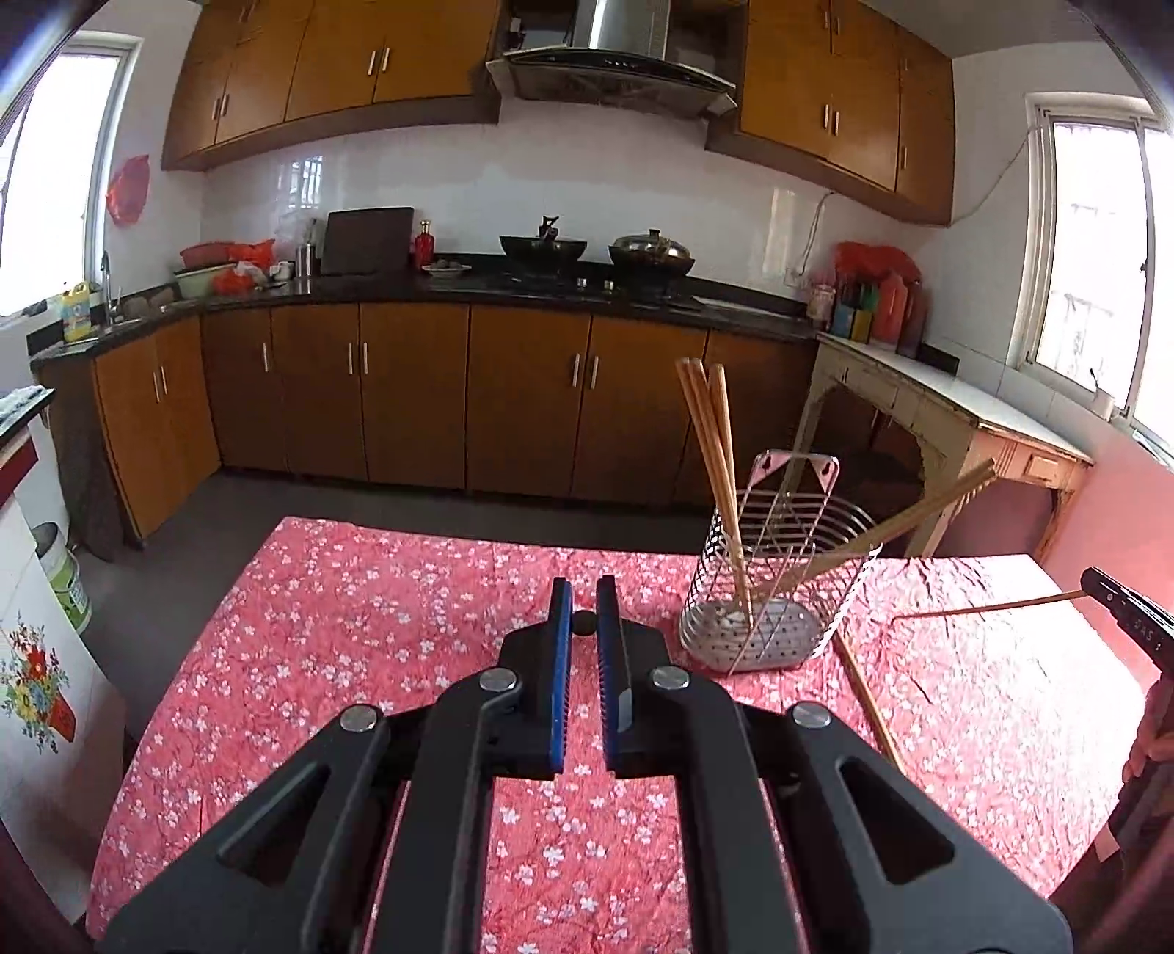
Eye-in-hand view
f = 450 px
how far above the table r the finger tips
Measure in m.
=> The drop is 0.197 meters.
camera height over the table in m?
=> The camera is at 0.290 meters.
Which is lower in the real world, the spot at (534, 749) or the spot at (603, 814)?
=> It's the spot at (603, 814).
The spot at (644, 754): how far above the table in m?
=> Its height is 0.221 meters.
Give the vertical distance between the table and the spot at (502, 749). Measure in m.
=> It's 0.218 meters up.
